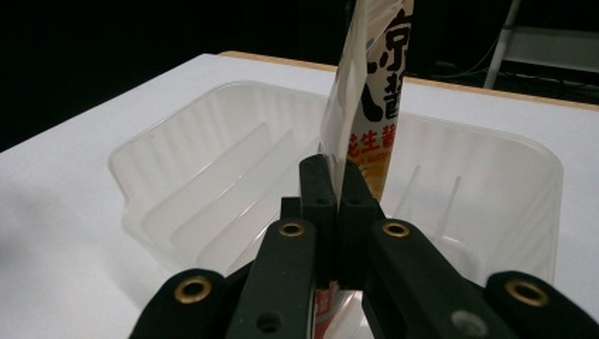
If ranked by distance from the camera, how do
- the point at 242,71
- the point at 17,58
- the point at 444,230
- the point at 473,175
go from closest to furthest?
the point at 473,175
the point at 444,230
the point at 242,71
the point at 17,58

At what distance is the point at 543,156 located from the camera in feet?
0.496

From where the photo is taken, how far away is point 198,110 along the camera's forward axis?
0.803 ft

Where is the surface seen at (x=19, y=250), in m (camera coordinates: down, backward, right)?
(0.070, -0.263, -0.241)

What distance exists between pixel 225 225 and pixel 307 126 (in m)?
0.096

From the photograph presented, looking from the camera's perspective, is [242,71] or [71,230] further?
[242,71]

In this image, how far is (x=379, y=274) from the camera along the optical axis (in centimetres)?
7.1

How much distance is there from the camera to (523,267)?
0.434 ft

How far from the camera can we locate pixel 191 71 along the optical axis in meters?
0.538

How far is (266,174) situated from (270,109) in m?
0.058

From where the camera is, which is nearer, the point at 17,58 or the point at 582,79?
the point at 17,58

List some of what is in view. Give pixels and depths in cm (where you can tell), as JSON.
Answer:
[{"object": "tray", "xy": [214, 161]}, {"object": "pouch", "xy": [375, 78], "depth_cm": 9.5}]

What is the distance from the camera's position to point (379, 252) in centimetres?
6.6

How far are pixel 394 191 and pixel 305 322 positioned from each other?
7.20 inches

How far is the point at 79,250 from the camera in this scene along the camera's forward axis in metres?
0.256

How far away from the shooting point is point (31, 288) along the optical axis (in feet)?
0.763

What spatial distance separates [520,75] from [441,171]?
1892 millimetres

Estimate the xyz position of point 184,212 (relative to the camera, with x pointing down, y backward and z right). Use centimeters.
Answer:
(3.0, -21.1, -7.9)
